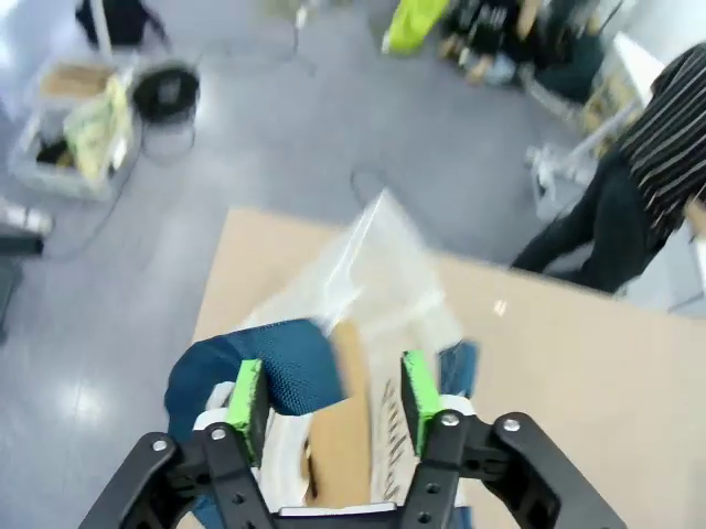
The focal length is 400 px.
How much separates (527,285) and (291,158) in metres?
1.386

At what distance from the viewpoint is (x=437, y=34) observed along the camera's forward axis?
95.72 inches

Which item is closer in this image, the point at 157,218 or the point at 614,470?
the point at 614,470

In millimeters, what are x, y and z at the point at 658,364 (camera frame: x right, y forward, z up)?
(601, 640, -161)

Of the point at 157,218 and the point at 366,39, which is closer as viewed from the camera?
the point at 157,218

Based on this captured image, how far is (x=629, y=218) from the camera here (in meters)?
0.971

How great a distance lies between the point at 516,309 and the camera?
1.995 ft

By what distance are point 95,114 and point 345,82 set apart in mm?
1318

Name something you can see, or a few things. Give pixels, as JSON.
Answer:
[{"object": "navy handle strap", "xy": [270, 369]}]

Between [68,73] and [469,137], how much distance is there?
6.961 feet

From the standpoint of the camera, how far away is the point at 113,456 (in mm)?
1156

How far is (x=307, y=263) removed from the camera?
55.1 cm

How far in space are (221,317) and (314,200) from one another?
4.119 ft

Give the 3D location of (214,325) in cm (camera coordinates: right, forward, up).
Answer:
(-18.9, 48.9, -5.3)

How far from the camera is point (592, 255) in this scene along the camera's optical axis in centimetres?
117.3

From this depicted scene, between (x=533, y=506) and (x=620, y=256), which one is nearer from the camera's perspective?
(x=533, y=506)

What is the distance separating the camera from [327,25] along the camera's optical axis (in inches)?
85.74

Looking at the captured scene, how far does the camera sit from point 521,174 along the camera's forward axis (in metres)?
2.040
